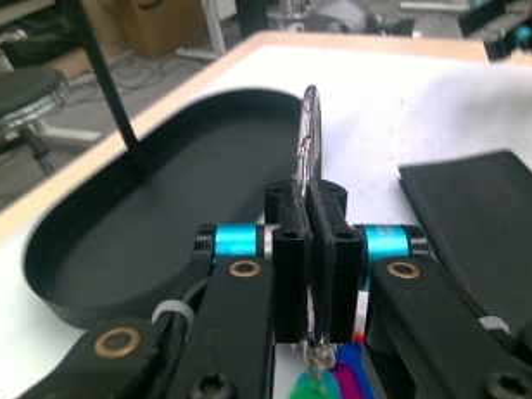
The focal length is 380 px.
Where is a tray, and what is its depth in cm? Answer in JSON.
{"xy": [164, 215], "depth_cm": 33.0}
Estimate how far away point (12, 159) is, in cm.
175.0
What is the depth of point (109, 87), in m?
0.310
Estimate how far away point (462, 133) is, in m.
0.356
